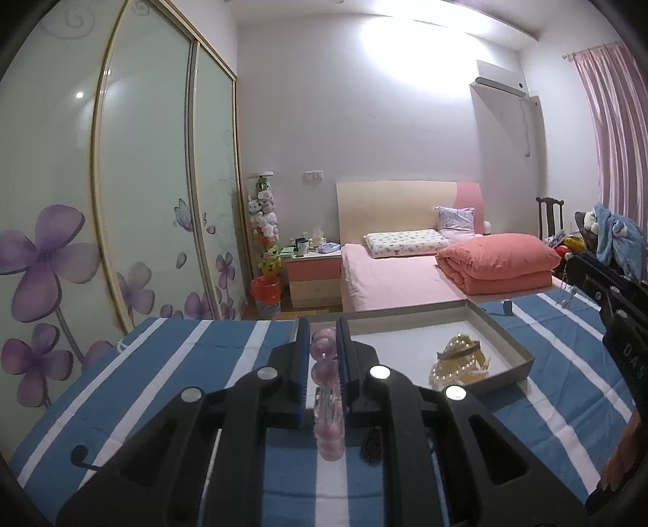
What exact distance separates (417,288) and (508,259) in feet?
1.757

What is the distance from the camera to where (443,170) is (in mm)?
2084

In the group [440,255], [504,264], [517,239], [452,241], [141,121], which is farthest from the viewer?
[452,241]

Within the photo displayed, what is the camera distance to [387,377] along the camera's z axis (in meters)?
0.072

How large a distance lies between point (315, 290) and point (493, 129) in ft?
8.266

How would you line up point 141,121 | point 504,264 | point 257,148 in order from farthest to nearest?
point 257,148 → point 504,264 → point 141,121

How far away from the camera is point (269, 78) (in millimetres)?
1863

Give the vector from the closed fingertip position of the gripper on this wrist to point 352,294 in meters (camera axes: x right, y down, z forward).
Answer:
(0.158, 0.131, 1.241)

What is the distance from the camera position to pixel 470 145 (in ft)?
6.555

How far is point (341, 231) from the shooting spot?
2188 mm

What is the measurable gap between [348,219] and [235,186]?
1.051 m

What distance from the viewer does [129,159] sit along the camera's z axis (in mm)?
752

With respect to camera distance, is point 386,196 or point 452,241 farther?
point 386,196

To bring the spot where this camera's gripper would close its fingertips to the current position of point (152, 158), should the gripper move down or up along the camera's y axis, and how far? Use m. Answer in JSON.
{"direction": "up", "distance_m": 0.550}

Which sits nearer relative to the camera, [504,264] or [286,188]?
[504,264]

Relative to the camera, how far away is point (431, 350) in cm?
33.6

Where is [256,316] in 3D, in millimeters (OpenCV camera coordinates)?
(-553, 433, 1990)

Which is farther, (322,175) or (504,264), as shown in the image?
(322,175)

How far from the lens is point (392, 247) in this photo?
1.792 m

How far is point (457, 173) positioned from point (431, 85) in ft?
3.131

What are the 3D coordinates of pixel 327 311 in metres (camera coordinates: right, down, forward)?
(0.028, 0.378, 1.987)

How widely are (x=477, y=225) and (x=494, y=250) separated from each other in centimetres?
120.1

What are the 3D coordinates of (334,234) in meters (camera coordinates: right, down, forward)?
(0.102, -0.267, 2.269)

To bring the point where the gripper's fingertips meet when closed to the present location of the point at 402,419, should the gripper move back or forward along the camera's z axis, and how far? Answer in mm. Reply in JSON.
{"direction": "back", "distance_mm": 77}

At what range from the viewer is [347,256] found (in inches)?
75.26

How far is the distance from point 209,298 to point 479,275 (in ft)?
5.239

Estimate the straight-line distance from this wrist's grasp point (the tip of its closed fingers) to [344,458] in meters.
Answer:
0.163
